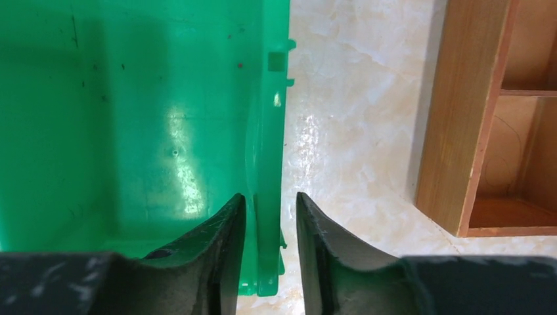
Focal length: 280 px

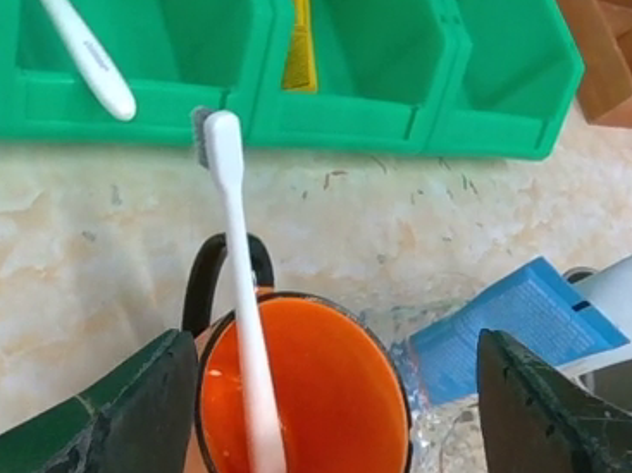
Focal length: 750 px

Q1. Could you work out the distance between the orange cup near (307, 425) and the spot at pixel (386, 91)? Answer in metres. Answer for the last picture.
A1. Around 0.220 meters, point to point.

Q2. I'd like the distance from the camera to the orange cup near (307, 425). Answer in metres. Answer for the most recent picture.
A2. Approximately 0.306 meters.

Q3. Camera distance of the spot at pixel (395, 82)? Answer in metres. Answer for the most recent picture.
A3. The spot at pixel (395, 82) sits about 0.439 meters away.

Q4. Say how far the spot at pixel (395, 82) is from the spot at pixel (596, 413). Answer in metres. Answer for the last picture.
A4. ~0.360 meters

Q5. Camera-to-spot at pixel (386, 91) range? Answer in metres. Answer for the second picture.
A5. The depth is 0.444 meters.

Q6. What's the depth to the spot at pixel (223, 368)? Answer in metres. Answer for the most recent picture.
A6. Around 0.258 meters.

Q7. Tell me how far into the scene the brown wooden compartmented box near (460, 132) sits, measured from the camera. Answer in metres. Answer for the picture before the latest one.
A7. About 0.173 meters from the camera.

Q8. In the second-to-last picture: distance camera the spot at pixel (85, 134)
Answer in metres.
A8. 0.164 meters, roughly.

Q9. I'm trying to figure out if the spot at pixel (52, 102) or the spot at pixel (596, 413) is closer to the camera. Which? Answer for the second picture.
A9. Closer: the spot at pixel (596, 413)

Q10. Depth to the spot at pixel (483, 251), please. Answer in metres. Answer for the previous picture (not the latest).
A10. 0.241 meters, roughly.

